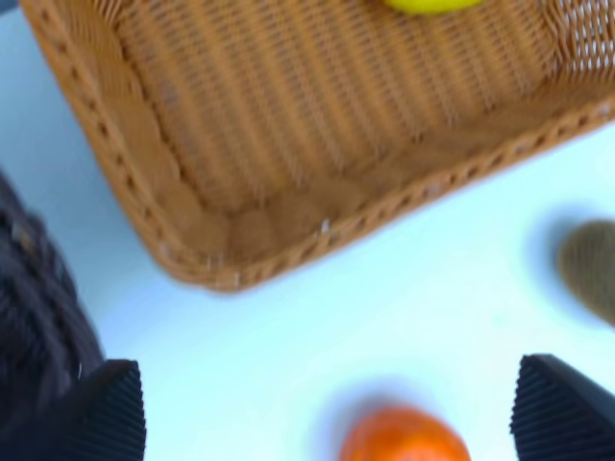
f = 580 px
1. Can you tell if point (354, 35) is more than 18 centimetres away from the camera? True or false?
true
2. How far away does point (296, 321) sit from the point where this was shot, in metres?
approx. 0.332 metres
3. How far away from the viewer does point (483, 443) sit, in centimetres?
approx. 35.4 centimetres
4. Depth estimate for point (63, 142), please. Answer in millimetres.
approx. 307 millimetres
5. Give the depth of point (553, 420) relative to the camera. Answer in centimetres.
approx. 10.4 centimetres
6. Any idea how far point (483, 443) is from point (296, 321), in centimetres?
approx. 13.8 centimetres
